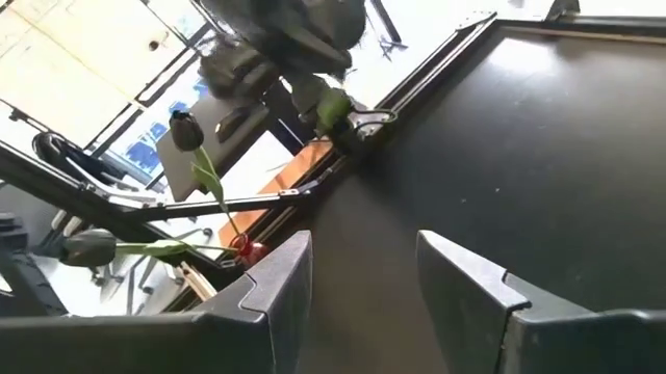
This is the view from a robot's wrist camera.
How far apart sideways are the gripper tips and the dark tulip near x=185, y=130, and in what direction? About 18.3 centimeters left.
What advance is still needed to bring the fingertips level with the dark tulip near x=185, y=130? 27.8 centimeters in the pointing direction.
